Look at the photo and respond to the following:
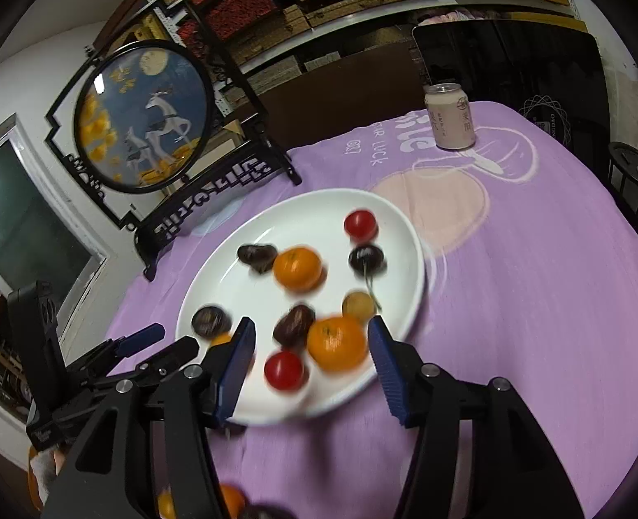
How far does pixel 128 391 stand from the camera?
2.26 inches

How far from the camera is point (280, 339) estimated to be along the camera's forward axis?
181 mm

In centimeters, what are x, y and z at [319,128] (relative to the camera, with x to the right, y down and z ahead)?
(0.4, -56.9, 100.2)

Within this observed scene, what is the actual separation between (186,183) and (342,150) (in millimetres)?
310

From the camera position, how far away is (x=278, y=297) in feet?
0.825

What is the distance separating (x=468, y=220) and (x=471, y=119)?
0.180 meters

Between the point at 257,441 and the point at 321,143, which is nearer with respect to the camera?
the point at 257,441

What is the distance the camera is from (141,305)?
1.320ft

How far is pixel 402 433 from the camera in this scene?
0.127m

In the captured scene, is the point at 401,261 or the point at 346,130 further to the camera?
the point at 346,130

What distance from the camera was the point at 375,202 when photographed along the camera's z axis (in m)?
0.243

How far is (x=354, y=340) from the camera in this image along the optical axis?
153 mm

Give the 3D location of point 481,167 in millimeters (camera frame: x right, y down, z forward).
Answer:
(201, -113, 252)

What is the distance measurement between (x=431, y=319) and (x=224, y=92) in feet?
4.150

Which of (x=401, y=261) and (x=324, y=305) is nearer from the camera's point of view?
(x=401, y=261)

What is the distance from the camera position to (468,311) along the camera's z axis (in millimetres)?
159

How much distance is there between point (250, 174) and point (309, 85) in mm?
691

